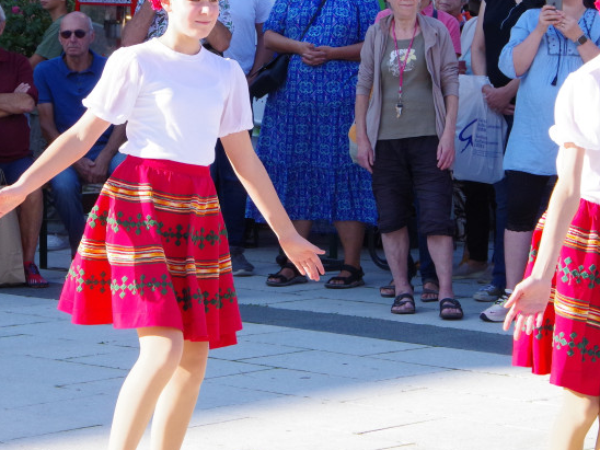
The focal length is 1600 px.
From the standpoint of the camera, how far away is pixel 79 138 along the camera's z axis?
4689mm

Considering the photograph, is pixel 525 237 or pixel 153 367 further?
pixel 525 237

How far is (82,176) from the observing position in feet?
32.2

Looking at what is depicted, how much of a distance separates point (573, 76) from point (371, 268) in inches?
240

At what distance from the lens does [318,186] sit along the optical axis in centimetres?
938

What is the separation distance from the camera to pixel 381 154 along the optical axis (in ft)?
28.7

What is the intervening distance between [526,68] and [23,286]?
10.7ft

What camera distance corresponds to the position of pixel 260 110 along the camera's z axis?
10.5m

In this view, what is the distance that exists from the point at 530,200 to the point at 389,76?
1034 millimetres

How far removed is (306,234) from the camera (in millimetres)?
9910

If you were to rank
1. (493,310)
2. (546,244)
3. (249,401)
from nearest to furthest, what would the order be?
(546,244)
(249,401)
(493,310)

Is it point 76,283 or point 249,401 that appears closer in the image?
point 76,283

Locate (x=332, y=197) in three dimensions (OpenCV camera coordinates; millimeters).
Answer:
(188, -160, 9348)

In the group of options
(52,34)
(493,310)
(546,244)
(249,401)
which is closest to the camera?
(546,244)

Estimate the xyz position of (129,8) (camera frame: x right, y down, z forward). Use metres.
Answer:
(-1.25, -1.59, 11.65)

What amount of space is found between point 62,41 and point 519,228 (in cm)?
320

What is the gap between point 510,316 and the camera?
14.0 feet

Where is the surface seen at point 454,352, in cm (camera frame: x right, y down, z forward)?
(73, 60, 762)

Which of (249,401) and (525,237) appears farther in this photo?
(525,237)

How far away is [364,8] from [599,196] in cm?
502

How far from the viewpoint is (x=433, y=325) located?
833 cm

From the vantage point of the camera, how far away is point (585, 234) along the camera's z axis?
4.41m

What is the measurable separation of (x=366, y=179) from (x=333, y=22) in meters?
0.93
